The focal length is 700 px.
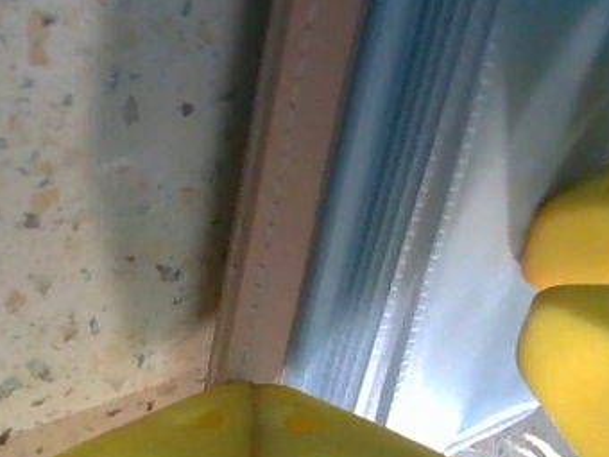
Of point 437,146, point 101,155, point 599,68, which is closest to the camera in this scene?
point 101,155

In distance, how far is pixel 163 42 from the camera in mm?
67

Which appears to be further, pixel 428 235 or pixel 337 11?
pixel 428 235

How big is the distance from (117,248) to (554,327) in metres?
0.060

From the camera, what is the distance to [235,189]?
0.085 meters

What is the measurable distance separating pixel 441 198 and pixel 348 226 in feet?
0.050

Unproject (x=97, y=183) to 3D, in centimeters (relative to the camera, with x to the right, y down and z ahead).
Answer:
(-2.1, -0.5, 7.0)

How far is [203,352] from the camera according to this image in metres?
0.096

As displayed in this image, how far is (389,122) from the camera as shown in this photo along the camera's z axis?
3.30 inches

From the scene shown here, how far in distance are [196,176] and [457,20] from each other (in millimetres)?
35

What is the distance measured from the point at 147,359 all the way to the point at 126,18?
4.4 centimetres

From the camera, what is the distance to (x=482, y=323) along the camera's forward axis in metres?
0.123

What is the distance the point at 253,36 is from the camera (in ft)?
0.247

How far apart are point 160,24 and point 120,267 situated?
2.8cm

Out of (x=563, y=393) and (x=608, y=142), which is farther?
(x=608, y=142)

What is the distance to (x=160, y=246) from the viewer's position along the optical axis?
8.1cm

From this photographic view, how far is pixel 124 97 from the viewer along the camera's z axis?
0.221 feet

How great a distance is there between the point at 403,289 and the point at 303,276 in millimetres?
18

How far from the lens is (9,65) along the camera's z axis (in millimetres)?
57

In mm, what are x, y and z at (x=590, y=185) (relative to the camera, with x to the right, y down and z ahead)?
(47, -7, 119)

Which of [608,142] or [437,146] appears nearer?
[437,146]

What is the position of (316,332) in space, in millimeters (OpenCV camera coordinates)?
(1, 14, 95)

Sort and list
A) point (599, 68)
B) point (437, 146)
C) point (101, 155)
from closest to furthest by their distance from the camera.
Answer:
point (101, 155) → point (437, 146) → point (599, 68)
